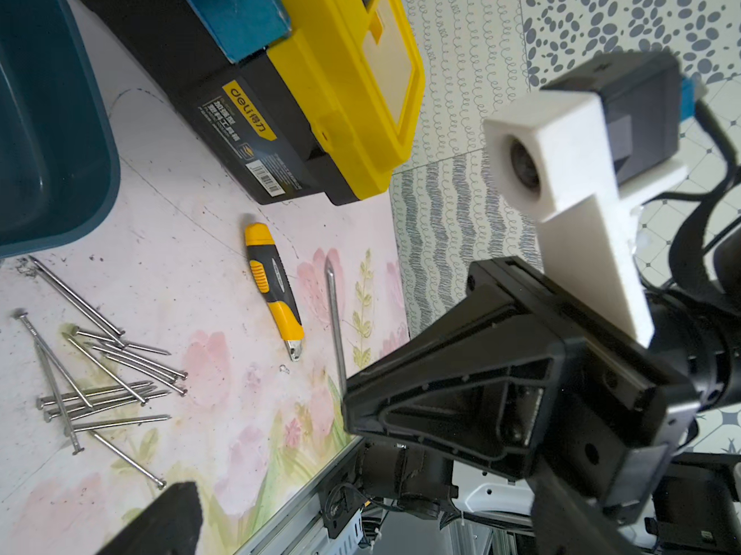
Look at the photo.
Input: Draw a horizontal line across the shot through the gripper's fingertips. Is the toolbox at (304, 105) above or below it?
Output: above
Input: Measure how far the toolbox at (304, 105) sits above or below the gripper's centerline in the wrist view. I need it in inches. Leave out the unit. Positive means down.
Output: -3.0
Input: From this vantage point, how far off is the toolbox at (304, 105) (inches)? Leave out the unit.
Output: 11.2
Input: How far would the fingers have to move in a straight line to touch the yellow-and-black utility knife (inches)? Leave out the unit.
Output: 12.9
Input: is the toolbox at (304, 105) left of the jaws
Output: yes
